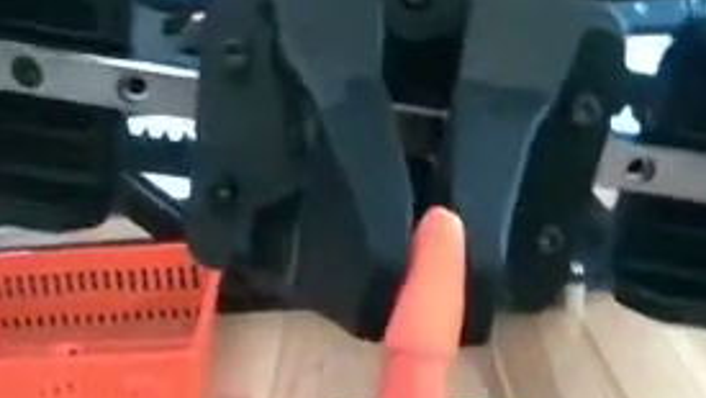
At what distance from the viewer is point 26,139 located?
0.529 feet

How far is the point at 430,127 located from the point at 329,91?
0.077 feet

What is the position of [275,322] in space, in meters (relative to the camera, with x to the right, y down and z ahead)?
(-0.045, 0.072, 0.480)

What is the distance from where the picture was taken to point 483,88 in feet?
0.48

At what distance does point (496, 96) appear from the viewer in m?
0.14

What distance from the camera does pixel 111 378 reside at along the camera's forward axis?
362 millimetres

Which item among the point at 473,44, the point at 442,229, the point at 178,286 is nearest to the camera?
the point at 442,229

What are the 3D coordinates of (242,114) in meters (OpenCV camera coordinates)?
(-0.021, -0.016, 0.161)

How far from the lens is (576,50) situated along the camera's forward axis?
0.15 meters

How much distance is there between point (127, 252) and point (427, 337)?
0.37 metres

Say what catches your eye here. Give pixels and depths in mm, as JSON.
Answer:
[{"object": "orange crayon", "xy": [419, 335], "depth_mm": 113}]

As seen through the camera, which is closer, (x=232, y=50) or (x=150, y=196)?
(x=232, y=50)

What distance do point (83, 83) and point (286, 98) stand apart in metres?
0.04

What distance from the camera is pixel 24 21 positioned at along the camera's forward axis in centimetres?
15.9

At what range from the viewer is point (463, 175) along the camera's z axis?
0.14 metres

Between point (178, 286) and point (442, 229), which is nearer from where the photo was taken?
point (442, 229)

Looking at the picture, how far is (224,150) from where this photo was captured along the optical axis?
0.16 m

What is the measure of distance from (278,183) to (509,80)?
0.05m
